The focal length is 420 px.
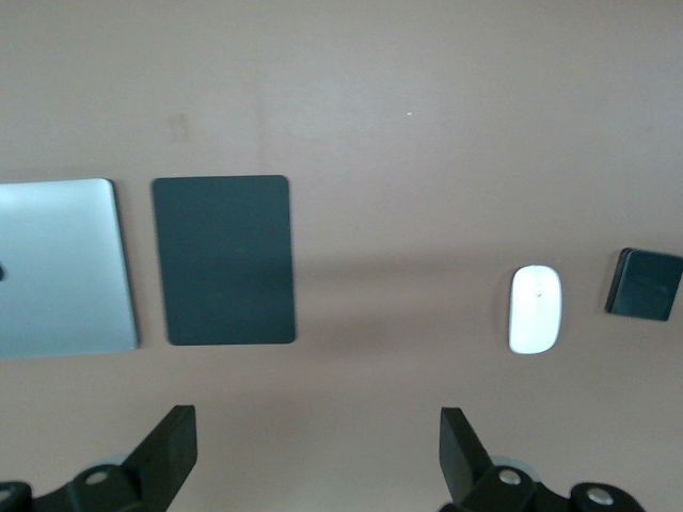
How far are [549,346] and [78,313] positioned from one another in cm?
58.4

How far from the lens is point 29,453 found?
21.52 inches

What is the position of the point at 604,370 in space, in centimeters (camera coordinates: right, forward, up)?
(34.1, 53.8, -14.4)

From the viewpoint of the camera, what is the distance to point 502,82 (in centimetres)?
46.8

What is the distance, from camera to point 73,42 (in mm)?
454

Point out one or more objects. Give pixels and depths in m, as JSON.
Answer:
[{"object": "closed grey laptop", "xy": [65, 267], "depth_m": 0.491}, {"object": "white oval mouse", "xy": [534, 309], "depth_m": 0.498}, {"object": "flat black mat", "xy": [225, 260], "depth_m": 0.501}, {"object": "small black phone", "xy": [645, 285], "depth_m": 0.504}]

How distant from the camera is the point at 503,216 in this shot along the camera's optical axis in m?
0.498

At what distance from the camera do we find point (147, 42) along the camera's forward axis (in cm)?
45.5

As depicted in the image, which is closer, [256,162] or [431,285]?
[256,162]

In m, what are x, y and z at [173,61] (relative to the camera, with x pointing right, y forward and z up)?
(-0.192, 0.459, 0.223)

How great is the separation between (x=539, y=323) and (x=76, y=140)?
1.935 ft

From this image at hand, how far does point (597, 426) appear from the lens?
552 mm

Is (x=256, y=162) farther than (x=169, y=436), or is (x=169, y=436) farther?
(x=256, y=162)

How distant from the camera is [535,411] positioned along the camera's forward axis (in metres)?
0.547

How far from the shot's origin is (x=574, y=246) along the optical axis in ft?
1.661

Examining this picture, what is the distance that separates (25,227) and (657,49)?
75.6cm

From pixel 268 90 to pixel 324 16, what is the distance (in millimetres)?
101

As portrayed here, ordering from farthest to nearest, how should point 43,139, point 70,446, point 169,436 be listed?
1. point 70,446
2. point 43,139
3. point 169,436
